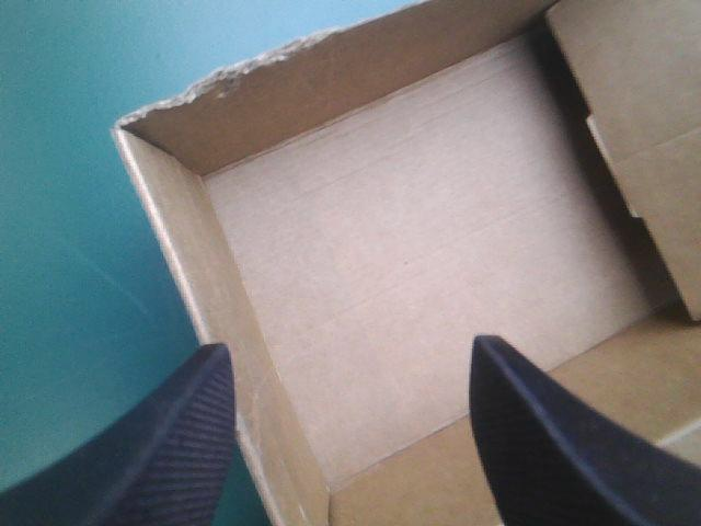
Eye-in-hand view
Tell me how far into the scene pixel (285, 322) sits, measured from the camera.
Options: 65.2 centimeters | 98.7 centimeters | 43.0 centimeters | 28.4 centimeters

28.4 centimeters

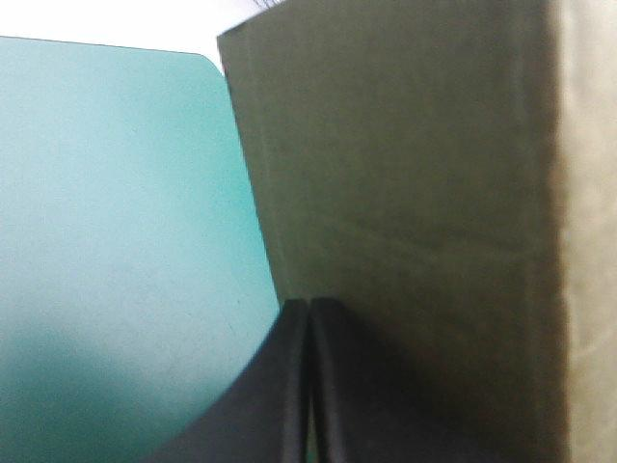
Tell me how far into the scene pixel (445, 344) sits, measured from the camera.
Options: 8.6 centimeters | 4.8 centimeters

8.6 centimeters

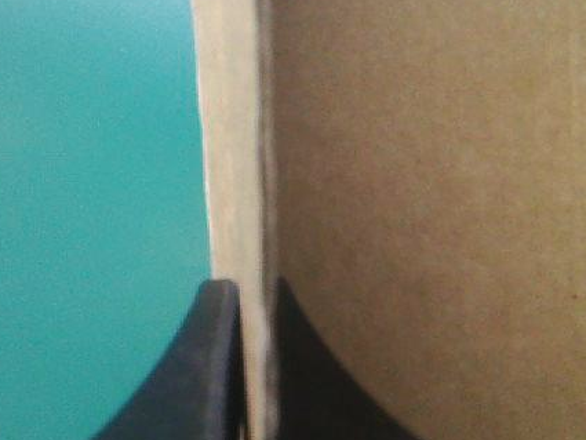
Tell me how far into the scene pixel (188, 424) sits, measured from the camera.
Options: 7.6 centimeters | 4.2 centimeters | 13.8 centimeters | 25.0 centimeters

7.6 centimeters

